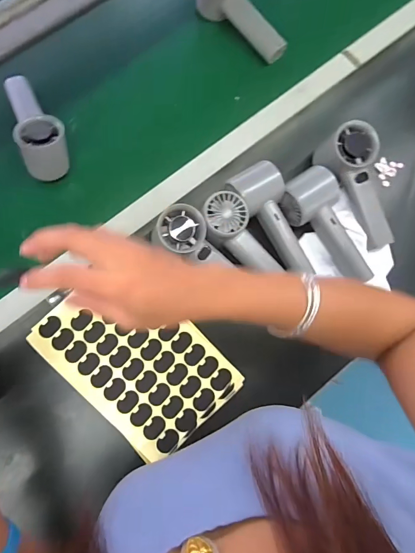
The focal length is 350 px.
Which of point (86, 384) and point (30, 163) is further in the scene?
point (30, 163)

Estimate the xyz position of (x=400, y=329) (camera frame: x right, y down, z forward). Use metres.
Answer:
(0.163, 0.050, 0.330)

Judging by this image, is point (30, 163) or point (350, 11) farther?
point (350, 11)

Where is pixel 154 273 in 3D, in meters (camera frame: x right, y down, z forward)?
(-0.043, 0.000, 0.274)

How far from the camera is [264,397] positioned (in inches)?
17.89

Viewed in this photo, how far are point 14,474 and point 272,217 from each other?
1.458 ft

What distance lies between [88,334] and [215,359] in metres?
0.16

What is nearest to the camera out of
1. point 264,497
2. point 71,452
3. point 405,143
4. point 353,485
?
point 353,485

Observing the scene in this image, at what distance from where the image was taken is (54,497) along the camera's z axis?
0.39 m

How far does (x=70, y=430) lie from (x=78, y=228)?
297 mm

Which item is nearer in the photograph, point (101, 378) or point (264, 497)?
point (264, 497)

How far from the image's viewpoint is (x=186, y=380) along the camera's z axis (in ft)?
1.39

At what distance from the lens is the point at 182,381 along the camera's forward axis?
0.42m

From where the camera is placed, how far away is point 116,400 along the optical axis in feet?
1.32

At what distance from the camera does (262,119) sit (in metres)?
0.53

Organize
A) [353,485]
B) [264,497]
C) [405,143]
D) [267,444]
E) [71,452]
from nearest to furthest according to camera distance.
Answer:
[353,485]
[264,497]
[267,444]
[71,452]
[405,143]

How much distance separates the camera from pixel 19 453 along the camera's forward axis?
0.39 metres

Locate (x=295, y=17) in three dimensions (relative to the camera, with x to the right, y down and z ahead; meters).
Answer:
(0.139, -0.431, 0.679)

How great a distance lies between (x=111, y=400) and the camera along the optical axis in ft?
1.31

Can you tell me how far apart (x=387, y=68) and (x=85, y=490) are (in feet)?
2.40

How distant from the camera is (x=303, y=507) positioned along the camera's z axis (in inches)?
8.01

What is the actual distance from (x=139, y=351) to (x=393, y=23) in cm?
60.4

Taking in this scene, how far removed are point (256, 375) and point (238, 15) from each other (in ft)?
1.67
